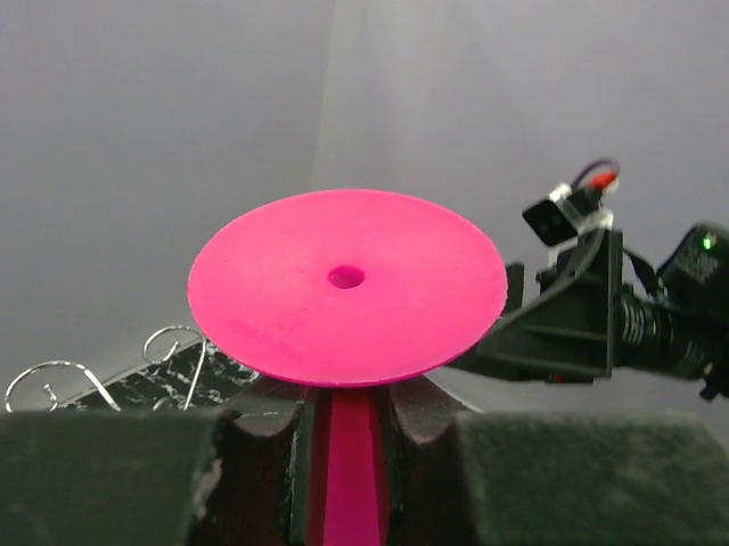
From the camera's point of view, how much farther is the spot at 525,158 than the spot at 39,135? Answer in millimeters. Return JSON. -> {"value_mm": 119}
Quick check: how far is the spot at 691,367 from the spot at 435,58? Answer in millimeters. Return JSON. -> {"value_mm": 613}
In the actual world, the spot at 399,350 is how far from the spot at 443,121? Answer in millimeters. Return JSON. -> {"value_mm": 748}
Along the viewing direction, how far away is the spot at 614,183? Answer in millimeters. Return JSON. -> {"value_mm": 343}
